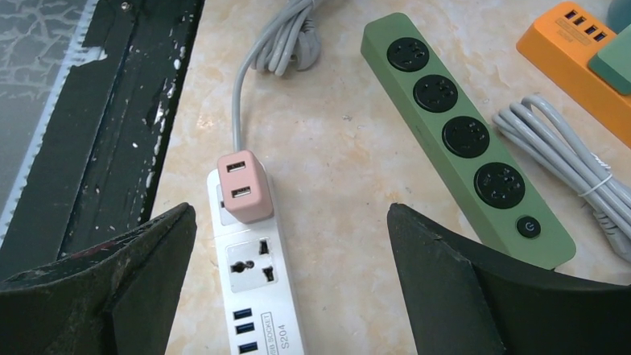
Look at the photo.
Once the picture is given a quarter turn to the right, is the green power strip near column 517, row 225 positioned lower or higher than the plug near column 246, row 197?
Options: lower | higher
lower

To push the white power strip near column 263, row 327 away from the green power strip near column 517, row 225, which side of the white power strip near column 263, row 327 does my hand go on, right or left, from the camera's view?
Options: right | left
right

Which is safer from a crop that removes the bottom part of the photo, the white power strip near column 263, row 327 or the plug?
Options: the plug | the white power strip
the plug

